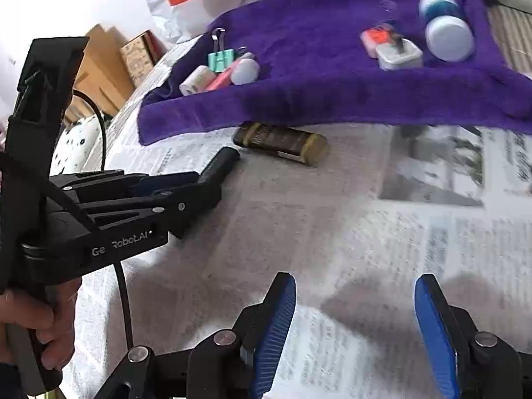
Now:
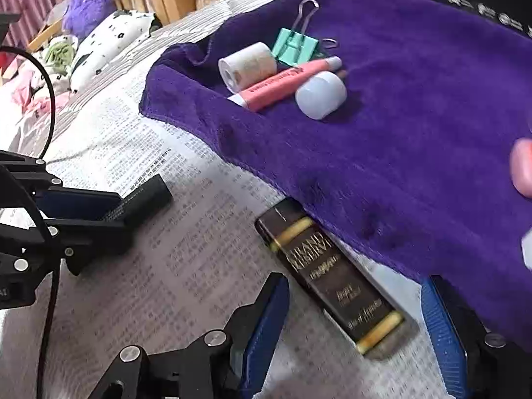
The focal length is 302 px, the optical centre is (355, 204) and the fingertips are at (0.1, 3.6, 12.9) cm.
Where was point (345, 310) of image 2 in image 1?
[287, 144]
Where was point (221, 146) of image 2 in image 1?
[201, 123]
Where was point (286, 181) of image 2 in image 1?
[241, 116]
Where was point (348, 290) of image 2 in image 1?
[285, 136]
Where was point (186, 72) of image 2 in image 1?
[163, 100]
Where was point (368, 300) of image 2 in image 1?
[297, 135]
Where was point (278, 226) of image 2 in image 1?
[243, 132]
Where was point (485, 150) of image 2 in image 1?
[350, 50]
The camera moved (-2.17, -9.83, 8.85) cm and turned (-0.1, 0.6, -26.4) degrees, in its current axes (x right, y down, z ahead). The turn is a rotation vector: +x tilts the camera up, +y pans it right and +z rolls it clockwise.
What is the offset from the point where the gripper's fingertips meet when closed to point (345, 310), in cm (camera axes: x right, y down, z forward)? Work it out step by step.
In image 1: (287, 144)
Lens distortion: small
With the camera's turn undone = (287, 144) rotated by (0.1, -0.6, 26.4) degrees = (318, 119)
Parallax in y = 119 − 310 = -191 px
Pixels from centre = 119 − 204 = -85 px
Depth = (focal length × move down − pixels from centre × move ahead) / parallax = (302 × (-9.83) − (-85) × 8.85) / (-191) = (-2968.66 − (-752.25)) / (-191) = -2216.41 / (-191) = 11.6 cm
Right of the camera ≈ -0.4 cm
Down from the camera ≈ 4.3 cm
Offset = (right, down, depth) − fingertips = (-0.4, 4.3, 11.6) − (0.1, 3.6, 12.9) = (-0.5, 0.7, -1.3) cm
Would closing now pinch that exact spot? yes
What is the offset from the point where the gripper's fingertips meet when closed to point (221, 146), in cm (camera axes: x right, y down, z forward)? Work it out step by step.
In image 1: (201, 123)
Lens distortion: too large to triangulate
Depth ≈ 15.3 cm
Right of the camera ≈ -7.4 cm
Down from the camera ≈ -3.2 cm
Offset = (right, down, depth) − fingertips = (-7.4, -3.2, 15.3) − (0.1, 3.6, 12.9) = (-7.5, -6.8, 2.4) cm
Would closing now pinch that exact spot? no
